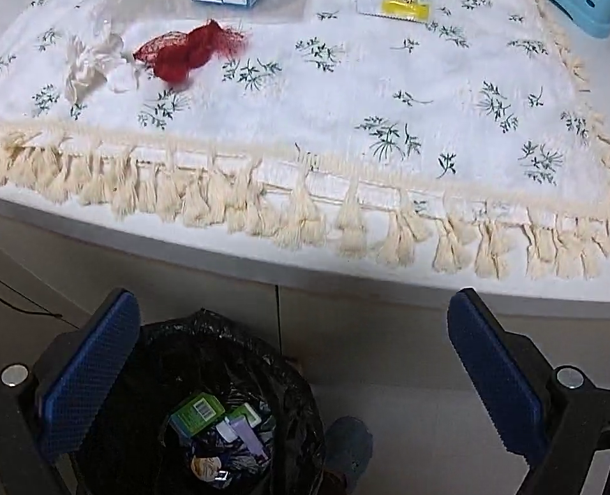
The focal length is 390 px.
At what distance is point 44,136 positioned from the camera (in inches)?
9.33

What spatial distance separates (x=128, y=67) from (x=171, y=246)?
0.16 meters

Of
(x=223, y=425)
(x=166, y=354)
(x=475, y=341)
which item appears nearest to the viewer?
(x=475, y=341)

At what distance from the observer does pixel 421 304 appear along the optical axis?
0.24 meters

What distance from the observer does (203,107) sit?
0.26 metres

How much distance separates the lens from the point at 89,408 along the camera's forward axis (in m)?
0.08

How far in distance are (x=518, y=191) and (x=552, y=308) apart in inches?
3.27

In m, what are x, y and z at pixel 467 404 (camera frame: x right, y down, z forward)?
(0.437, 0.442, 0.954)

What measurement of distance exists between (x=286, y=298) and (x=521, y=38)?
344 millimetres

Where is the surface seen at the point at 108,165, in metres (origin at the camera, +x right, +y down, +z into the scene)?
(-0.130, -0.050, 0.233)

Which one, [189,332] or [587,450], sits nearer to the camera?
[587,450]

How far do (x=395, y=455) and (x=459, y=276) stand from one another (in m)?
0.87

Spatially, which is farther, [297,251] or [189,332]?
[189,332]

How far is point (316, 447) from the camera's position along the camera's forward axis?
1.175 ft

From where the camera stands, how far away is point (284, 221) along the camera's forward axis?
0.23 m

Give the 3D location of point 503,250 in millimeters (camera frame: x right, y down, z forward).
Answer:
(122, 5, 221)

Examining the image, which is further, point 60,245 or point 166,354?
point 166,354

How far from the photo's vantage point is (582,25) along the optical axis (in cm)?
35.7

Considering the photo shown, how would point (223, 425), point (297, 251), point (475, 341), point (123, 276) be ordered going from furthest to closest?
point (223, 425) → point (123, 276) → point (297, 251) → point (475, 341)

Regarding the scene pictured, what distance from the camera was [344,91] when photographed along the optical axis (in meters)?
0.27

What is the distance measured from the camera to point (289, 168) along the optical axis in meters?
0.23

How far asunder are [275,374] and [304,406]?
46mm

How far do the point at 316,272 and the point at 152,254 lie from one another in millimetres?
109
